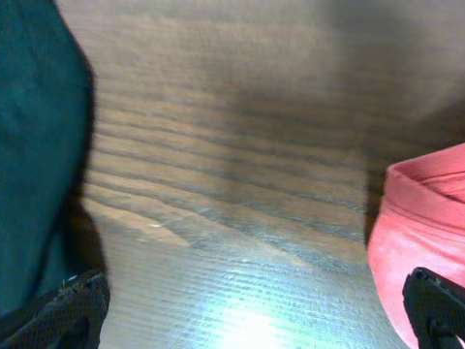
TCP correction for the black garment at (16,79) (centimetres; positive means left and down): (15.6, -3.9)
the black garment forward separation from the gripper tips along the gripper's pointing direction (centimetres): 13.8
